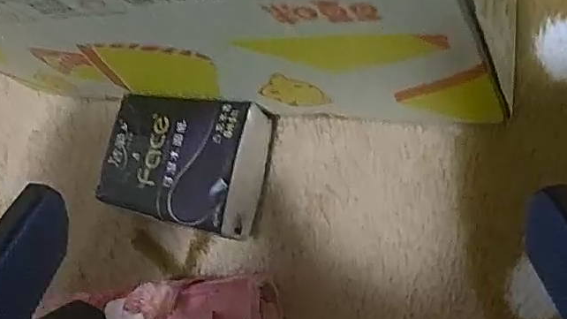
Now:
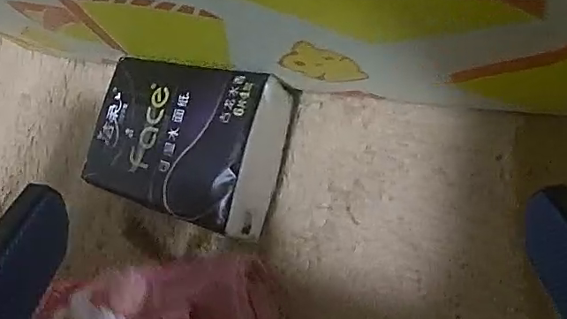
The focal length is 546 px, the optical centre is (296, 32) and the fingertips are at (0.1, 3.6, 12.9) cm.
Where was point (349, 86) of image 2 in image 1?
[316, 109]
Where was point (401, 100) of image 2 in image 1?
[358, 118]
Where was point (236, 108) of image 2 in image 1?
[225, 130]
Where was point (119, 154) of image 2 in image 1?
[128, 174]
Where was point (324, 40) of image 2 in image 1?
[294, 72]
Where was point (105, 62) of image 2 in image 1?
[109, 99]
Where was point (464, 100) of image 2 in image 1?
[408, 115]
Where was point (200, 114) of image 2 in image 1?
[196, 137]
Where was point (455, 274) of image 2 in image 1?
[412, 258]
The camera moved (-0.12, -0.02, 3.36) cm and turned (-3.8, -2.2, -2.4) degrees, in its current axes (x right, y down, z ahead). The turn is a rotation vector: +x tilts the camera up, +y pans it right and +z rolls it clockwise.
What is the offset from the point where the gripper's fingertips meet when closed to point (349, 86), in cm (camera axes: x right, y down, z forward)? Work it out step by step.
Match in image 1: (316, 109)
Lens distortion: small
With the camera's turn undone = (316, 109) rotated by (3.8, 2.2, 2.4) degrees = (334, 74)
Parallax in x = 334 − 349 = -15 px
Pixels from centre = 334 − 296 = 38 px
Depth = (focal length × move right − pixels from centre × move ahead) ÷ parallax = (546 × (-0.12) − 38 × 3.36) ÷ (-15) = (-65.52 − 127.68) ÷ (-15) = -193.2 ÷ (-15) = 12.9 cm
Right of the camera = (x − centre x) × depth ÷ focal length = (349 − 296) × 12.9 ÷ 546 = 1.3 cm
Down from the camera = (y − centre y) × depth ÷ focal length = (86 − 32) × 12.9 ÷ 546 = 1.3 cm
From the fingertips = (right, down, depth) − fingertips = (1.3, 1.3, 12.9) − (0.1, 3.6, 12.9) = (1.2, -2.3, 0.0) cm
Would the fingertips close on that exact spot? no
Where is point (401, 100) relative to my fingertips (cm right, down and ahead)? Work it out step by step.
Match in image 1: (358, 118)
Lens distortion: small
With the camera's turn undone = (358, 118) rotated by (3.8, 2.2, 2.4) degrees = (376, 85)
Parallax in x = 376 − 401 = -25 px
Pixels from centre = 376 − 296 = 80 px
Depth = (focal length × move right − pixels from centre × move ahead) ÷ parallax = (546 × (-0.12) − 80 × 3.36) ÷ (-25) = (-65.52 − 268.8) ÷ (-25) = -334.32 ÷ (-25) = 13.4 cm
Right of the camera = (x − centre x) × depth ÷ focal length = (401 − 296) × 13.4 ÷ 546 = 2.6 cm
Down from the camera = (y − centre y) × depth ÷ focal length = (100 − 32) × 13.4 ÷ 546 = 1.7 cm
From the fingertips = (right, down, depth) − fingertips = (2.6, 1.7, 13.4) − (0.1, 3.6, 12.9) = (2.5, -1.9, 0.5) cm
Would the fingertips close on that exact spot? maybe
